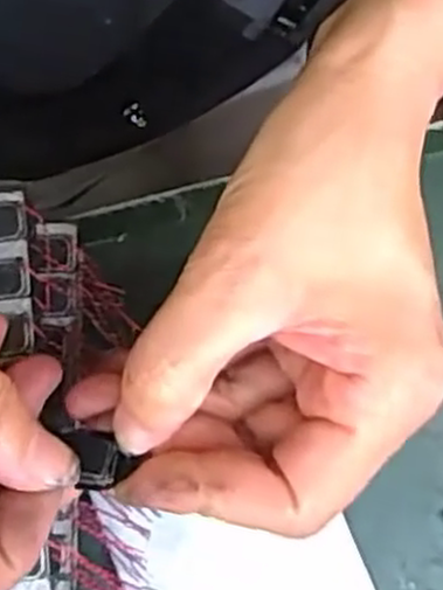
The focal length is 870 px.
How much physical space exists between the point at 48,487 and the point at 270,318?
69mm

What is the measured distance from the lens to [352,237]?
0.712ft

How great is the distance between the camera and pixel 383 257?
21.7cm

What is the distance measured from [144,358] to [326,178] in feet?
0.21

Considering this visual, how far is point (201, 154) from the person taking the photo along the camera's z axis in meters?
0.46

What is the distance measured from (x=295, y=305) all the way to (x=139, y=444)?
0.181 feet

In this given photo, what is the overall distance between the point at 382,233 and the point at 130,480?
0.289 feet

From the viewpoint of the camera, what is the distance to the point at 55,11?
265mm

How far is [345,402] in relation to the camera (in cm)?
21.7

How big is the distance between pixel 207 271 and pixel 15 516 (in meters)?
0.08

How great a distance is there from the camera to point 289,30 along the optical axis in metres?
0.29

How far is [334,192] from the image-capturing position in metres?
0.22

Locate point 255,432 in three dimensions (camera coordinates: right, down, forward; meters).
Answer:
(0.008, 0.036, 0.242)

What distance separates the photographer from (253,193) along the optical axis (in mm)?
216

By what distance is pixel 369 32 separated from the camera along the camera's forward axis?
0.24m

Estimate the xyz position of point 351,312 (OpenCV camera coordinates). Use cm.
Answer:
(3.1, 0.3, 21.6)

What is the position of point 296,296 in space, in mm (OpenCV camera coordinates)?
(18, 0, 217)
